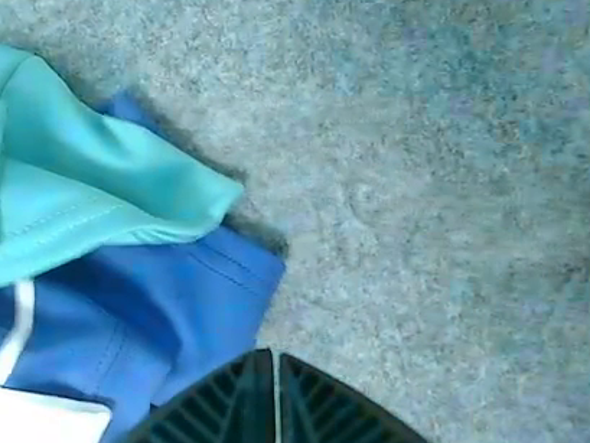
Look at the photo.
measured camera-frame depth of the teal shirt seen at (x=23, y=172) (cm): 22.0
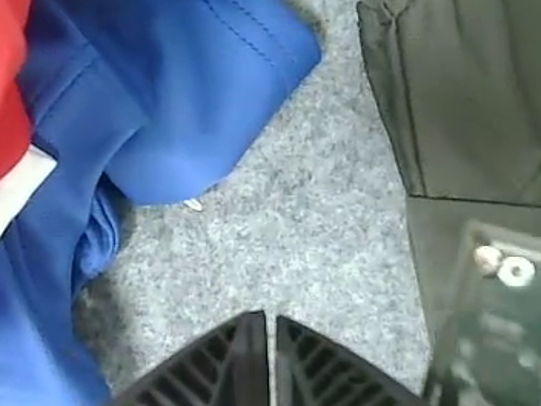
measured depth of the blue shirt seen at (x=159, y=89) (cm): 18.9
